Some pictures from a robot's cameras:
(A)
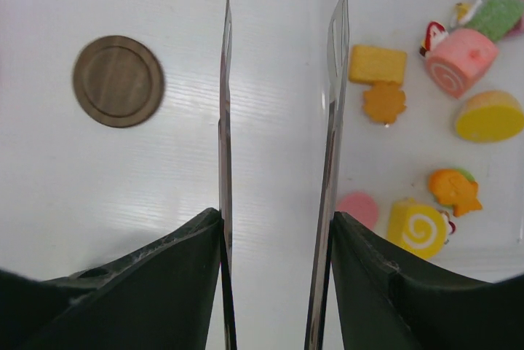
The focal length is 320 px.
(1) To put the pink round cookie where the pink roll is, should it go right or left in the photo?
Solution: right
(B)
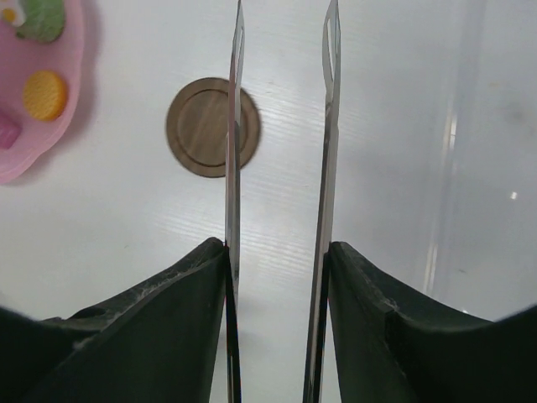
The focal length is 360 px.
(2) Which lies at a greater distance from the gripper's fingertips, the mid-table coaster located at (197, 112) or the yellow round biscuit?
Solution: yellow round biscuit
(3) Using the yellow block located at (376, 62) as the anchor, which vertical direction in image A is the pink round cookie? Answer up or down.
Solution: down
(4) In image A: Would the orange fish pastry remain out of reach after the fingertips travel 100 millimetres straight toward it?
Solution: Yes
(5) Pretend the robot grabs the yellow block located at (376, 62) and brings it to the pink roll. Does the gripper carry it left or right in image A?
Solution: right
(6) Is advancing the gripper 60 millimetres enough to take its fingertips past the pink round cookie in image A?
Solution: No
